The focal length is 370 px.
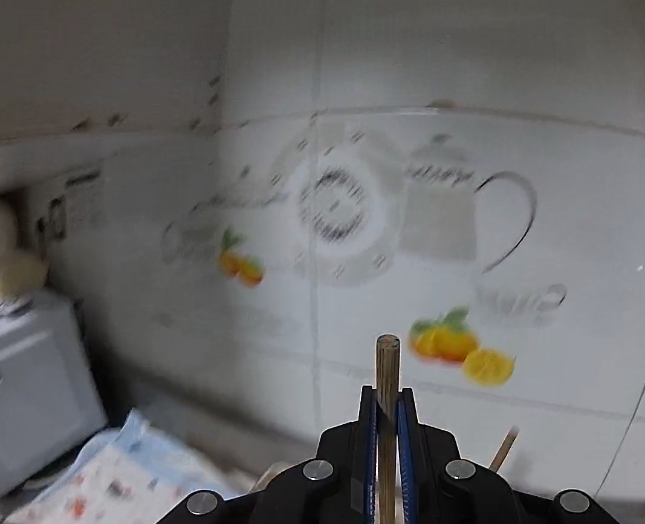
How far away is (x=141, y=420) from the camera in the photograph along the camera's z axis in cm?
56.1

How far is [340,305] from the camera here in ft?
1.170

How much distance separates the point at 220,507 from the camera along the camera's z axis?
0.209ft

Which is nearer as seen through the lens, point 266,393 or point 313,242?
point 313,242

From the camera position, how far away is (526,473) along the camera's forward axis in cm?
29.2

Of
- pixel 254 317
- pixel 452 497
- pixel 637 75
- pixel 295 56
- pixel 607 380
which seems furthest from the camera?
pixel 254 317

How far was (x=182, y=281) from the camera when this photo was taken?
465mm

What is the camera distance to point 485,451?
312 mm

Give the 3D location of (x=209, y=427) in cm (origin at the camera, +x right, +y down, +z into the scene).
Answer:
(-16.4, 22.2, 46.4)

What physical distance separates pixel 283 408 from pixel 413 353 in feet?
0.625

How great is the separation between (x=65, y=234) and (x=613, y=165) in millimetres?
866

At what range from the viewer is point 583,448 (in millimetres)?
259

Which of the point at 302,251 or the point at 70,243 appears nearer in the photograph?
the point at 302,251

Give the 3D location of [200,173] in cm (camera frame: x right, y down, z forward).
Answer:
(-14.4, -10.4, 41.2)

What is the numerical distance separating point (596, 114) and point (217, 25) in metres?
0.384

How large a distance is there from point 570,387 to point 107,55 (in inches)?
19.74

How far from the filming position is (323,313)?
1.207 feet

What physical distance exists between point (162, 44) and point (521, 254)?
0.381 m

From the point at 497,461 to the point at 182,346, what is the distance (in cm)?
42.8

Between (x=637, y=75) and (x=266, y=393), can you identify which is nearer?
(x=637, y=75)

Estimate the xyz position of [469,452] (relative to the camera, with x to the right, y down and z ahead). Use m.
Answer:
(0.146, 0.193, 0.320)

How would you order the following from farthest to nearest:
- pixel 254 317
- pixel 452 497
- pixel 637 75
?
pixel 254 317
pixel 637 75
pixel 452 497

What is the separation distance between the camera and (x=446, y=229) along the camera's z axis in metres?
0.293
